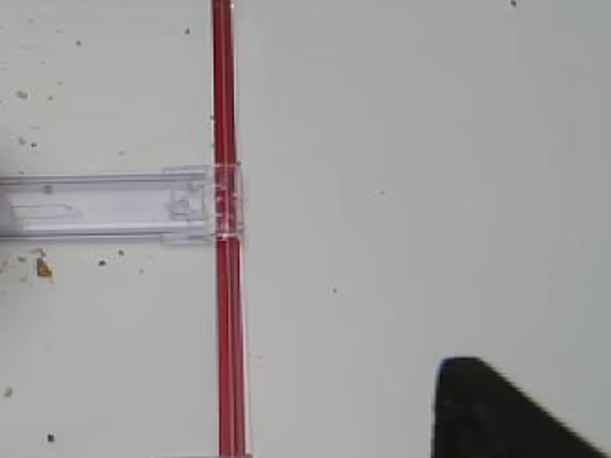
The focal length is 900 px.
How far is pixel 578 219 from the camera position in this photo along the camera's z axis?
0.416m

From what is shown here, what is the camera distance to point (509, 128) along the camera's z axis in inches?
17.45

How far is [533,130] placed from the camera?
443 mm

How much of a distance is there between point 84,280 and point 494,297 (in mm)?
172

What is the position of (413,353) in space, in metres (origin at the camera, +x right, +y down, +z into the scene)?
(0.042, 0.049, 0.375)

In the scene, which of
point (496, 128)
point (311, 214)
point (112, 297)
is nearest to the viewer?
point (112, 297)

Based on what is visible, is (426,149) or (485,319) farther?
(426,149)

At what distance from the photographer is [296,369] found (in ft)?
1.204

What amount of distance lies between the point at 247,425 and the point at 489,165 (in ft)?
0.550

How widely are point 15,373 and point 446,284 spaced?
181mm

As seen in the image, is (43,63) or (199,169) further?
(43,63)

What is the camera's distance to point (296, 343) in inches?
14.69

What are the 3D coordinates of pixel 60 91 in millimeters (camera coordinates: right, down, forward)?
(-122, -68, 439)

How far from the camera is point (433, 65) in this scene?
0.464 meters

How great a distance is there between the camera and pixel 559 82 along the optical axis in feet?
1.515

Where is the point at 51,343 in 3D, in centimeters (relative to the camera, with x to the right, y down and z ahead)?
(-10.4, 4.7, 36.4)

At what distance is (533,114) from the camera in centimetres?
44.9

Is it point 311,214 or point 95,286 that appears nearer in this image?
point 95,286

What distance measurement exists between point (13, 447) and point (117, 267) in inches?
3.39

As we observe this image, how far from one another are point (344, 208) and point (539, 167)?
0.093 meters

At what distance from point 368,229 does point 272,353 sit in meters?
0.074

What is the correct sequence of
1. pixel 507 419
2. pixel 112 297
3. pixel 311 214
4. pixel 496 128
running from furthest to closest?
pixel 496 128 > pixel 311 214 > pixel 112 297 > pixel 507 419

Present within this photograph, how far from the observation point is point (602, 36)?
0.481 m
